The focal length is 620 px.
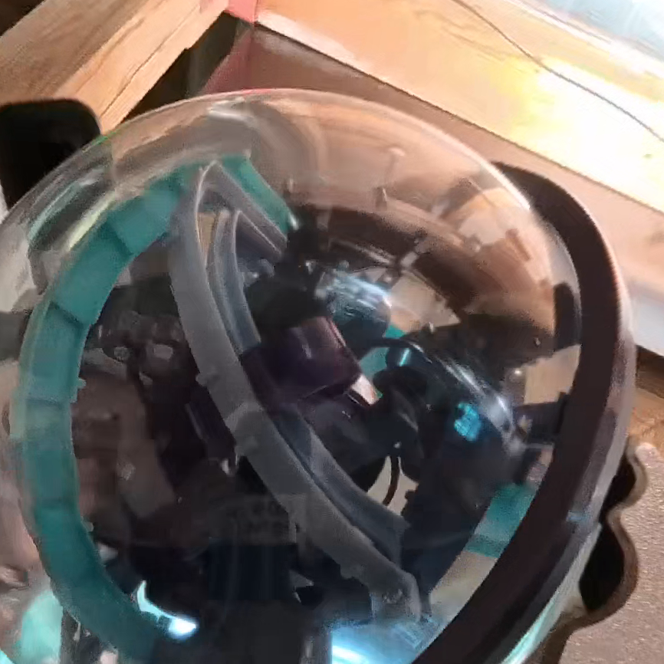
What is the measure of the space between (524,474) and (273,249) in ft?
0.190

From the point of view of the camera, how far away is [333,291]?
113 mm

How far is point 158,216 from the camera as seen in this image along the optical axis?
118 millimetres

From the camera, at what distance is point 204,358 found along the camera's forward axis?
0.323ft

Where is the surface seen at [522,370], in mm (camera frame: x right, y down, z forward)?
(30, 7, 106)

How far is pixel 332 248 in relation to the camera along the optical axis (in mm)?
118

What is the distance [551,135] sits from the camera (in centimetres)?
186.5

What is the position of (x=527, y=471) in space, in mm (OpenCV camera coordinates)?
(30, 22, 97)

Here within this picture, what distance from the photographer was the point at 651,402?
123.44 inches

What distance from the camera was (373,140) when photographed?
133 mm

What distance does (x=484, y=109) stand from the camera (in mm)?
1862

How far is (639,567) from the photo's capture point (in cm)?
8.7

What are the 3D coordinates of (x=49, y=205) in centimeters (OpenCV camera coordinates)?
(-5.6, -2.4, 12.4)
